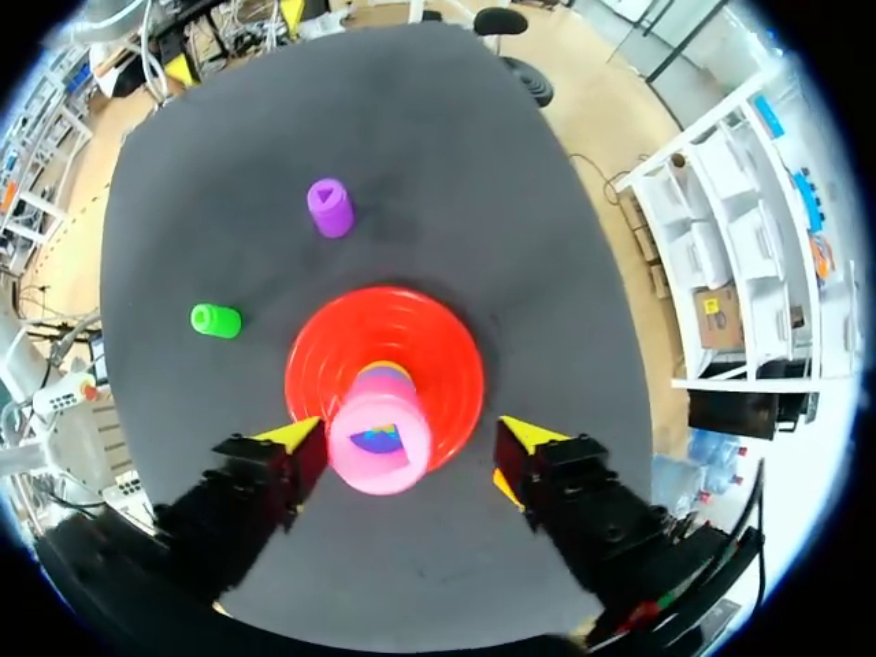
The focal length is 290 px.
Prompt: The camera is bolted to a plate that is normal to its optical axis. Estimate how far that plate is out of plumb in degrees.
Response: Approx. 81 degrees

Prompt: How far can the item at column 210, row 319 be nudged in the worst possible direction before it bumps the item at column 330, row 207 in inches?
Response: Approx. 4 inches

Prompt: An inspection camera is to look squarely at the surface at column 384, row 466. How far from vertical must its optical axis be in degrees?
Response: Approx. 7 degrees

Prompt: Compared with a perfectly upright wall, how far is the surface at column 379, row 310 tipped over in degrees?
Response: Approx. 88 degrees

